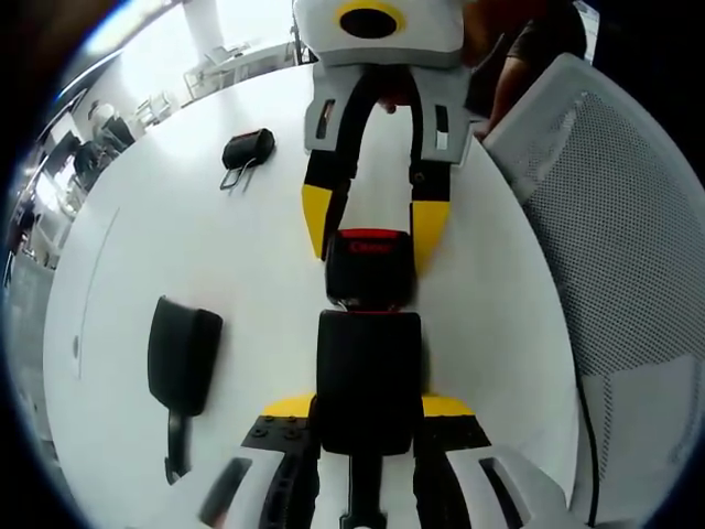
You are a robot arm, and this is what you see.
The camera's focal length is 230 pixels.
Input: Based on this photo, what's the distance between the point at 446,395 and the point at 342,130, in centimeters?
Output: 16.5 cm
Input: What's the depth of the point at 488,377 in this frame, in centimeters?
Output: It's 12.0 cm away.
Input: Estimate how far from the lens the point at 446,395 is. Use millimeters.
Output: 118 mm.
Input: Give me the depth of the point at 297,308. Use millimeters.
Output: It's about 140 mm away.
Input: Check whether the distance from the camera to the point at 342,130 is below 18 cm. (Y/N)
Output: Y.
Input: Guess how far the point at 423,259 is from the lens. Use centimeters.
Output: Approximately 13.6 cm.
